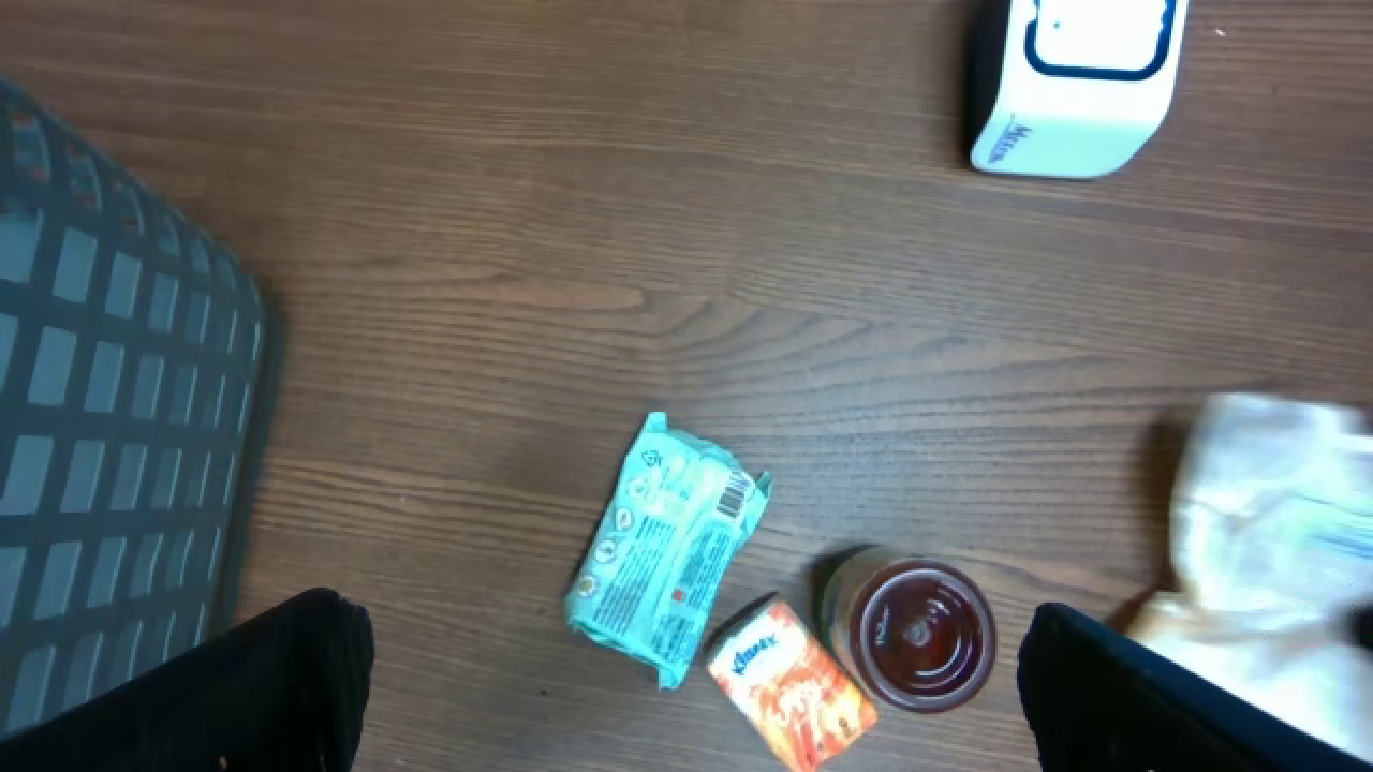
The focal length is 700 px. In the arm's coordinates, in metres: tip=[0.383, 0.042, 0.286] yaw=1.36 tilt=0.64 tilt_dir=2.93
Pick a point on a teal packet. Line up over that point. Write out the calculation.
Teal packet: pixel (689, 502)
Where the gripper would land: (682, 548)
Offset right in the image ~ 0.003 m
Offset up in the image ~ 0.023 m
Image right, in the arm's axes = (cos(yaw), sin(yaw)) = (cos(1.36), sin(1.36)) = (0.209, 0.978)
Image up, in the arm's axes = (-sin(yaw), cos(yaw)) = (-0.978, 0.209)
Move = offset right * image right + offset up * image up = 0.003 * (0.209, 0.978) + 0.023 * (-0.978, 0.209) = (-0.022, 0.008) m
New position = tip + move = (0.383, 0.042) + (-0.022, 0.008) = (0.361, 0.050) m
Length of the move = sqrt((-0.022)**2 + 0.008**2) = 0.023 m
Already lined up (within 0.02 m)? 0.023 >= 0.02, so no
